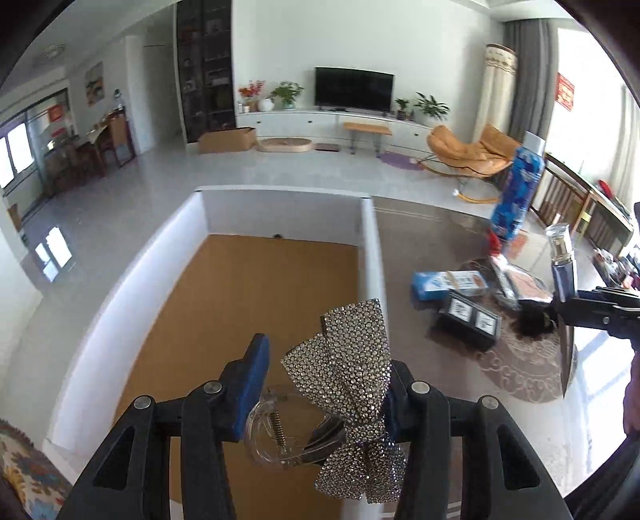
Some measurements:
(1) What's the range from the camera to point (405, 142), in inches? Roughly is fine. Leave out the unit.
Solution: 95
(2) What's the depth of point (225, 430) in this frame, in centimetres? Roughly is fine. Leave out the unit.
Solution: 7
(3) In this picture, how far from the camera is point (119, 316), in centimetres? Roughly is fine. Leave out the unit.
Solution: 26
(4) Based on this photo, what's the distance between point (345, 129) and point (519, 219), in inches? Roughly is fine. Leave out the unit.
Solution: 102
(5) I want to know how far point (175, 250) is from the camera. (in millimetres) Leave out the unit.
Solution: 378
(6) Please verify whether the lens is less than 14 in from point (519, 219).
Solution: Nope.
